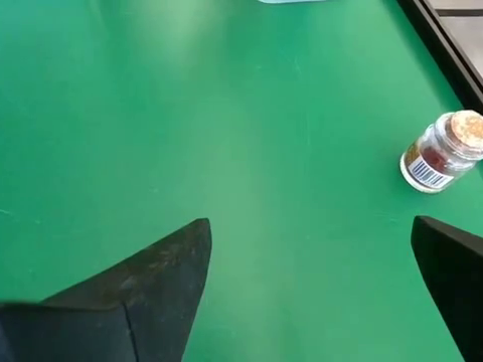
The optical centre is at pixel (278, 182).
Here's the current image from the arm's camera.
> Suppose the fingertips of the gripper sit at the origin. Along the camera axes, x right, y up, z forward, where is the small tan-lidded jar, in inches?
(4.1, 1.6, 4.0)
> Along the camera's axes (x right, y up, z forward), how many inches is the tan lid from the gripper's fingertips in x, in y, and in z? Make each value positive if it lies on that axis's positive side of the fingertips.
(4.5, 2.1, 4.0)
